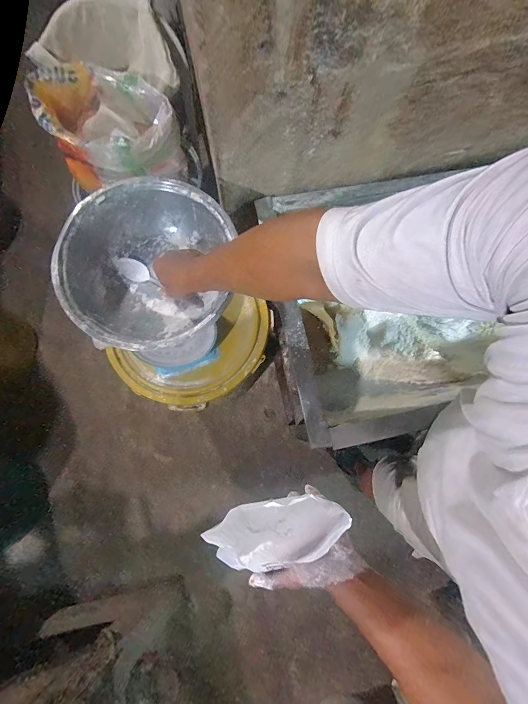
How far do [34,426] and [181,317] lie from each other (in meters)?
0.966

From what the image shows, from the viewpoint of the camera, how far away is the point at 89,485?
1.200 meters

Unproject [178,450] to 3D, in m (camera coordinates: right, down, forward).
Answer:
(-0.369, 0.429, 1.338)

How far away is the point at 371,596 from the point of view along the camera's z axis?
39.5cm

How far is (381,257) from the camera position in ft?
0.840

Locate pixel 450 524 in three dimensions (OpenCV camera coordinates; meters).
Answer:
(0.187, 0.173, 0.310)

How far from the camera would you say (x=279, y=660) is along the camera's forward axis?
3.728 ft

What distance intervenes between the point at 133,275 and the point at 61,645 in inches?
45.28

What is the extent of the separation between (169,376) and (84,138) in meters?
0.653

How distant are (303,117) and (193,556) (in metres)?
1.484

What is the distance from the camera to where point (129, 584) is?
3.741ft

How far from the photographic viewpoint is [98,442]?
126.2 cm

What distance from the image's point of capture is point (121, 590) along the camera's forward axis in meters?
1.121

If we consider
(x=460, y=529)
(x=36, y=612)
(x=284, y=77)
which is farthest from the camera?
(x=36, y=612)

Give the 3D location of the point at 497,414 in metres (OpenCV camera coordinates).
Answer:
(0.187, 0.050, 0.247)

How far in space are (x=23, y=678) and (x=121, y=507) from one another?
487 millimetres

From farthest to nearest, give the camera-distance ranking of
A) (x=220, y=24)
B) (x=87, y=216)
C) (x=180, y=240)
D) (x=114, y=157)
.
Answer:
(x=114, y=157) > (x=180, y=240) > (x=87, y=216) > (x=220, y=24)

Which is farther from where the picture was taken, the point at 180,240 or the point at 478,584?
the point at 180,240

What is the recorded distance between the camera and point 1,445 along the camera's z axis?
3.498 ft

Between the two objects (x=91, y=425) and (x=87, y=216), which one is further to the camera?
(x=91, y=425)

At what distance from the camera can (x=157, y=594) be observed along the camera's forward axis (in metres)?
1.147

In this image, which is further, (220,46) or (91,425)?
(91,425)

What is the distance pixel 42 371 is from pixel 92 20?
3.643 ft
